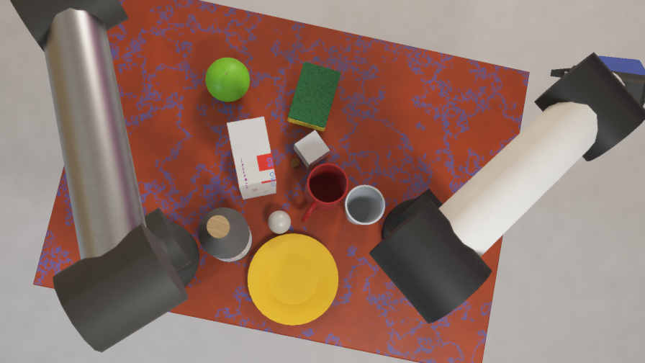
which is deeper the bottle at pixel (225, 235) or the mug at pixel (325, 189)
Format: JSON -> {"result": "mug"}
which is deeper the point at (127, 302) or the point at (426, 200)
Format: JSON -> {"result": "point at (426, 200)"}
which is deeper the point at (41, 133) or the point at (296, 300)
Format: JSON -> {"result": "point at (41, 133)"}
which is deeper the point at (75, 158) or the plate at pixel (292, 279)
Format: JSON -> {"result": "plate at pixel (292, 279)"}
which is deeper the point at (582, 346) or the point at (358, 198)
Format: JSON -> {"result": "point at (582, 346)"}
